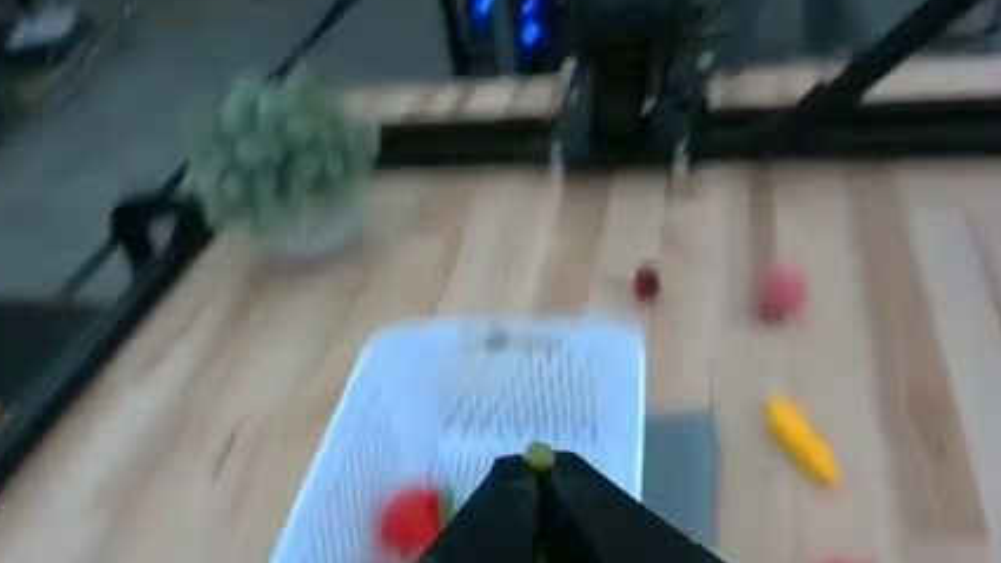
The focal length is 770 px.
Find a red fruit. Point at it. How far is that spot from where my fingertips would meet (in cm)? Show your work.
Where the fingertips would meet: pixel (535, 489), depth ≈ 11.0 cm
Red fruit: pixel (413, 512), depth ≈ 39.1 cm
Ahead = object depth − fingertip depth = 39.1 − 11.0 = 28.1 cm
Right of the fingertips ≈ -3.6 cm
Down from the fingertips ≈ 6.1 cm
Straight-line distance = √(ahead² + right² + down²) = √(28.1² + (-3.6)² + 6.1²) = 29.0 cm
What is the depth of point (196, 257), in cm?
68.8
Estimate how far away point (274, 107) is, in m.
0.57
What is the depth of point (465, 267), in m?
0.61
